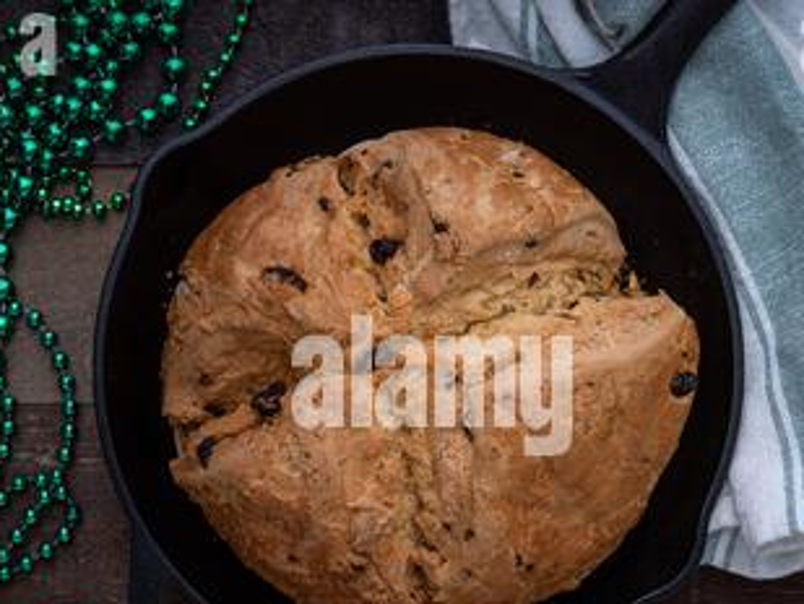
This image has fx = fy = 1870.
measured depth of the irish soda bread (cm):
70.0
